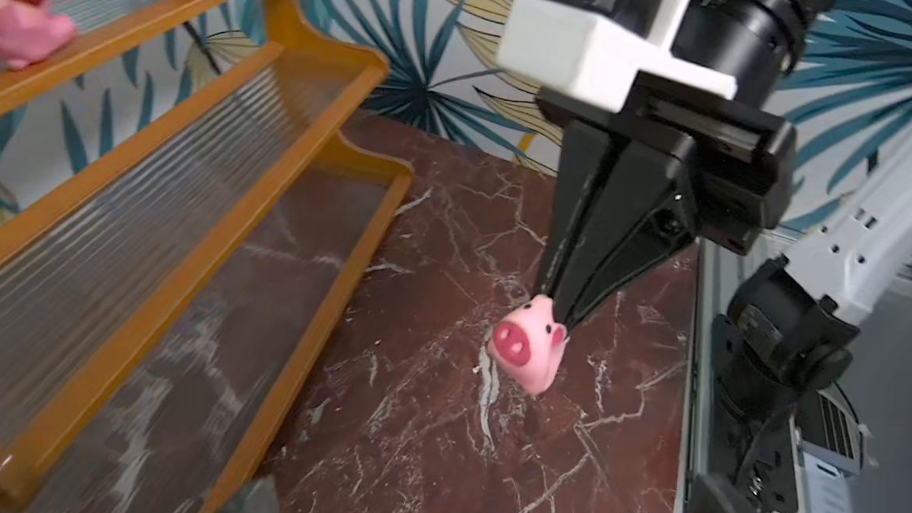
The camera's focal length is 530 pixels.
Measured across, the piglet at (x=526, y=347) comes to 0.028 meters.
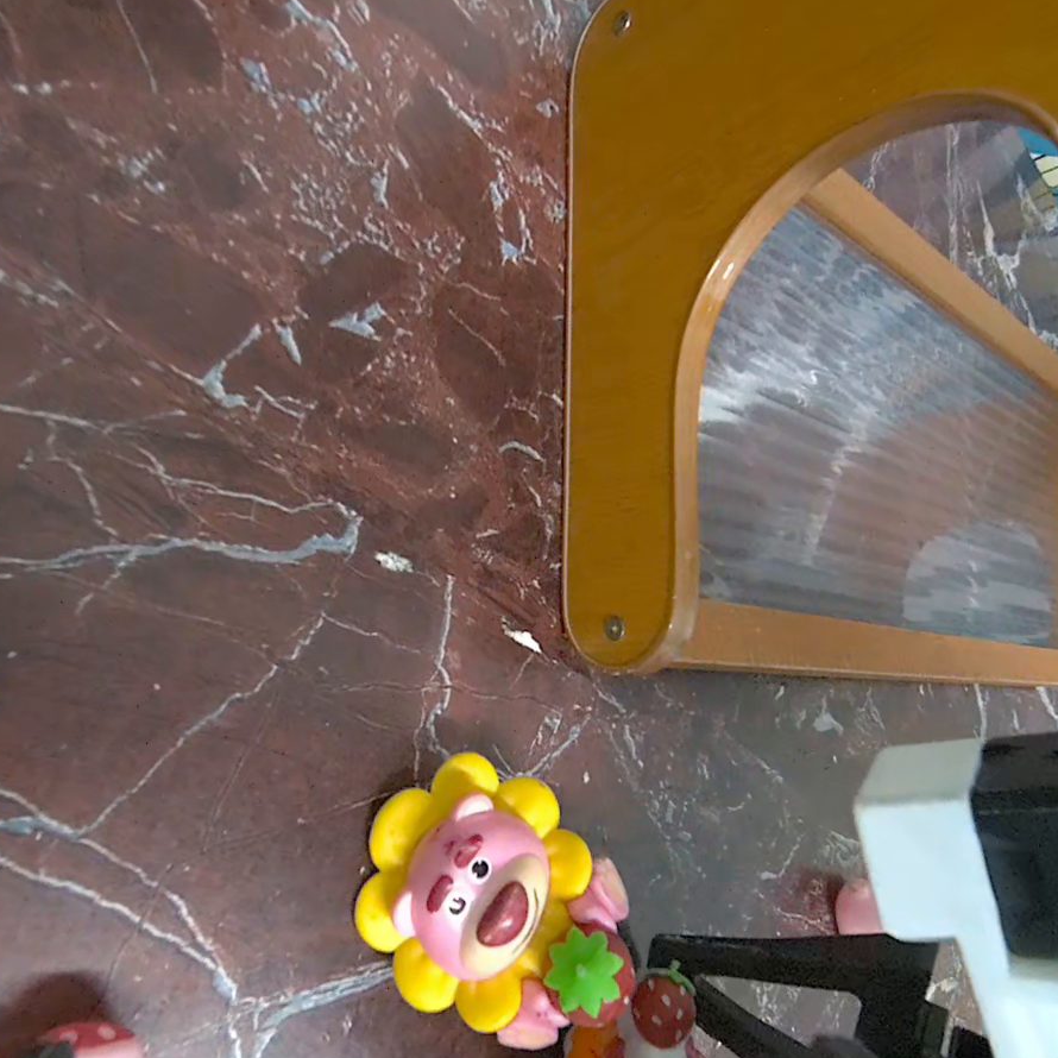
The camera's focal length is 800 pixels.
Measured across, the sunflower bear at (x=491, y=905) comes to 0.056 meters.
